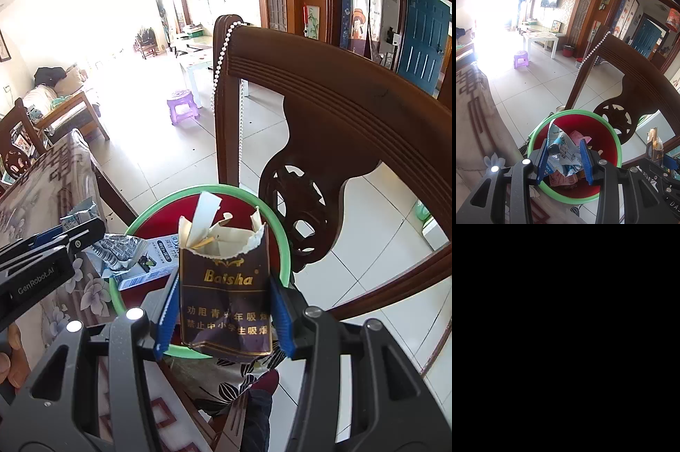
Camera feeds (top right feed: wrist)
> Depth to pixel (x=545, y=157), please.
About 9.0cm
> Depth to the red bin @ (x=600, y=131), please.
About 30.7cm
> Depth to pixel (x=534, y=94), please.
About 124.6cm
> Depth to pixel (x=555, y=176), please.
About 26.5cm
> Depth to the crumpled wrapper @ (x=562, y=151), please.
About 10.8cm
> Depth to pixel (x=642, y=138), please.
About 123.0cm
